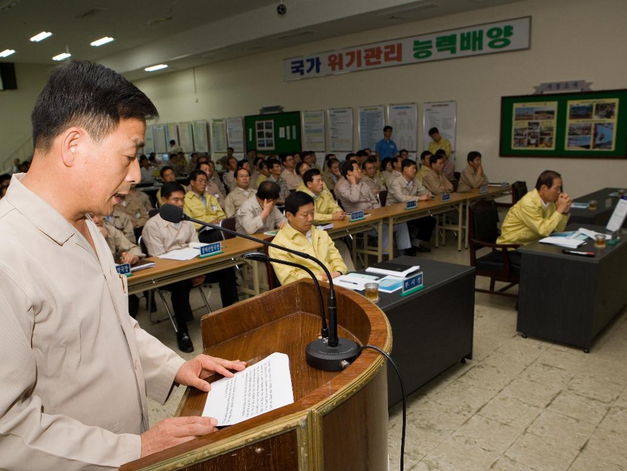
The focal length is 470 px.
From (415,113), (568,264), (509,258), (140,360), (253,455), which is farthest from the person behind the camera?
(415,113)

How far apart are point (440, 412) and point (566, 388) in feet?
2.63

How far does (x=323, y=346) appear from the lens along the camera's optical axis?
101 centimetres

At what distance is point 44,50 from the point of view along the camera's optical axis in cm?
1208

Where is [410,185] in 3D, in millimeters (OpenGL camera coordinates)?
(1341, 681, -6468)

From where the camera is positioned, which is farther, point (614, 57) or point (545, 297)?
point (614, 57)

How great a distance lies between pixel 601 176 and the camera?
7340mm

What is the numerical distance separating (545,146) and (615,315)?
4838 mm

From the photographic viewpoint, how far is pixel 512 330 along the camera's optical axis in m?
3.55

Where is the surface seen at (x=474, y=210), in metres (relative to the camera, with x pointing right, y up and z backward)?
(1.41, 0.22, -4.10)

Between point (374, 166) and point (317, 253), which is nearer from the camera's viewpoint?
point (317, 253)

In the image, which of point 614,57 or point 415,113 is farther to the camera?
point 415,113

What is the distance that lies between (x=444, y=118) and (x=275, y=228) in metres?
5.24

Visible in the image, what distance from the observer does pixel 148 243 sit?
401cm

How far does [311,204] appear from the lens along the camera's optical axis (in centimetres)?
306

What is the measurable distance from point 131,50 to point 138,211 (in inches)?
324

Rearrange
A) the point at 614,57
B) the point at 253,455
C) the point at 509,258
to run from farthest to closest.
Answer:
the point at 614,57
the point at 509,258
the point at 253,455

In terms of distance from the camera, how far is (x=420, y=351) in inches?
102

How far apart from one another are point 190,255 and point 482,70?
672cm

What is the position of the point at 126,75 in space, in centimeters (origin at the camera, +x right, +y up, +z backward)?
(-559, 476, -1410)

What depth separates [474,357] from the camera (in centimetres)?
315

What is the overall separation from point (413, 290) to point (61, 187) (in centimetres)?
198

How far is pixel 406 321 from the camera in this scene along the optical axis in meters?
2.44
